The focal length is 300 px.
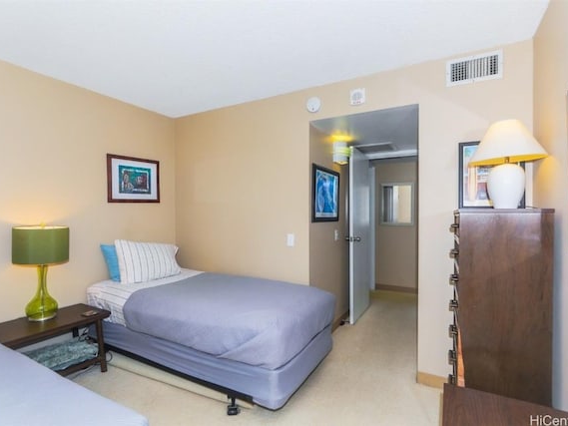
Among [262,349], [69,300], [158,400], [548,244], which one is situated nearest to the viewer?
[548,244]

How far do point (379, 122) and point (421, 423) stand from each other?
233 centimetres

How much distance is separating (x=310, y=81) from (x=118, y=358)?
2.93m

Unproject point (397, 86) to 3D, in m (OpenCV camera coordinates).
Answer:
(0.91, -1.01, 2.34)

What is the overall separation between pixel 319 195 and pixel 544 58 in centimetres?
189

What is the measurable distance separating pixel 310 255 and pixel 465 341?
4.98ft

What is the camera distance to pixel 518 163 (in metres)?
1.89

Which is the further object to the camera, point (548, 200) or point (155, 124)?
point (155, 124)

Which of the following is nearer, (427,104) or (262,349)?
(262,349)

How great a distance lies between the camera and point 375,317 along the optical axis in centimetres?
366

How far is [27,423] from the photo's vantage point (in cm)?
98

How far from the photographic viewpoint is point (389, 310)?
392cm

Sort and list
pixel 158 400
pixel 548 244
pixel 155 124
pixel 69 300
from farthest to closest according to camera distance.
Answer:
1. pixel 155 124
2. pixel 69 300
3. pixel 158 400
4. pixel 548 244

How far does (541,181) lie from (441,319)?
1.15m

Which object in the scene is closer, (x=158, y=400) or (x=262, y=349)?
(x=262, y=349)

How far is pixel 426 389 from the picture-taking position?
216cm

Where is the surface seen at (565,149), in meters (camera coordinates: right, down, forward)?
(1.34, -0.30, 1.37)

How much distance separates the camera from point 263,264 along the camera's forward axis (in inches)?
119

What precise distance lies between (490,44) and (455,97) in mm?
371

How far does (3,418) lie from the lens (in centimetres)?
100

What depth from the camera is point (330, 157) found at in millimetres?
3343

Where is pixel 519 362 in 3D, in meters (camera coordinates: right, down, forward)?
(1.17, 0.75, 1.44)

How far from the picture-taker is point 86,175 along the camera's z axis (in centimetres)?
277
